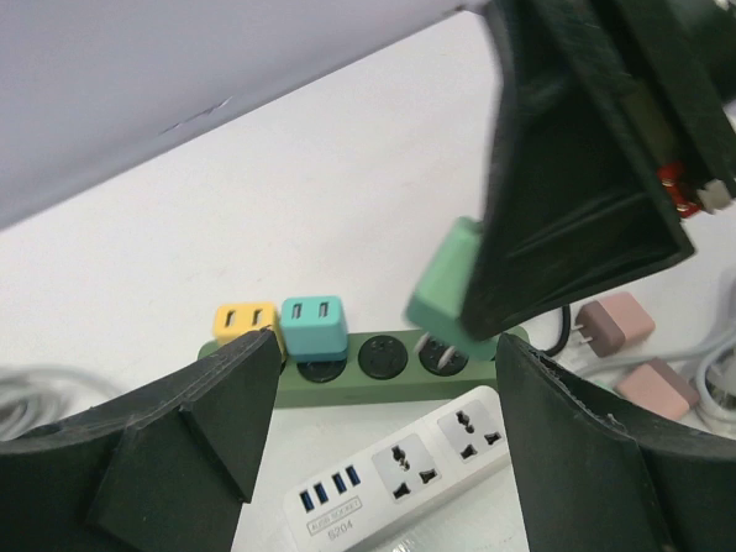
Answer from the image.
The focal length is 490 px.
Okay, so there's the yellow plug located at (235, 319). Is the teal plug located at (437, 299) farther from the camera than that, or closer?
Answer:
closer
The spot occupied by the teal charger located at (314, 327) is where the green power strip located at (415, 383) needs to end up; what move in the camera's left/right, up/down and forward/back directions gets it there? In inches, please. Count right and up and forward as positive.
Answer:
(-2.6, 1.6, -1.0)
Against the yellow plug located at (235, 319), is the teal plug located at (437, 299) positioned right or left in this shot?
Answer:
right
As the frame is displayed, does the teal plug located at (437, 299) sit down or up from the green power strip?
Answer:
up
